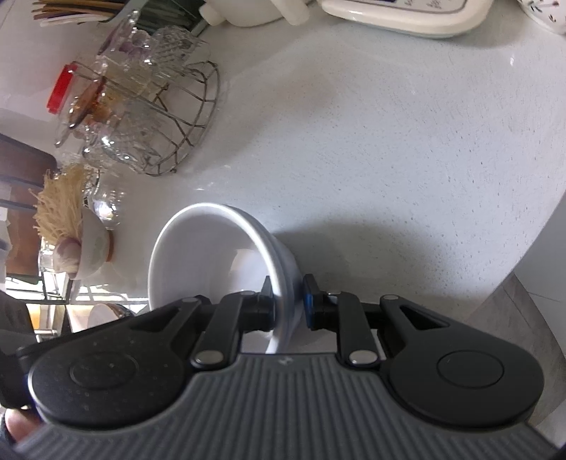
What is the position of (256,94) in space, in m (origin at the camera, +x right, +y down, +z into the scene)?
(-0.030, -0.123, 0.240)

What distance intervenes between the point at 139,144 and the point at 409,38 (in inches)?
10.94

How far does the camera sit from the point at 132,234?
12.33 inches

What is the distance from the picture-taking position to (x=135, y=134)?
216 millimetres

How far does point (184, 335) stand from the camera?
0.066 metres

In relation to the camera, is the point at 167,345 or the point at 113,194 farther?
the point at 113,194

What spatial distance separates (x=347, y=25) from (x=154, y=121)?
22.1cm

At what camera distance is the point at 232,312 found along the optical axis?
79 mm

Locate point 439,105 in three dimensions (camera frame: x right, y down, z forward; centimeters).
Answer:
(11.4, -8.2, 15.5)

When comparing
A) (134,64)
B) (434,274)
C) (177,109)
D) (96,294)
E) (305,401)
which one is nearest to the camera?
(305,401)

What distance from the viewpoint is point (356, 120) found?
186 millimetres

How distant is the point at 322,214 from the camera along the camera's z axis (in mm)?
188

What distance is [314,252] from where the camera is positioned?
0.185 meters

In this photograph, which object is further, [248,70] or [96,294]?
[96,294]

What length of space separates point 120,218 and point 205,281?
0.849 ft

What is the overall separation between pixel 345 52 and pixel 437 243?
7.13 inches

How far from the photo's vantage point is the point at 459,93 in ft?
0.483

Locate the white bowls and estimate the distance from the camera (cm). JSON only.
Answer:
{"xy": [209, 255], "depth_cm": 17.3}
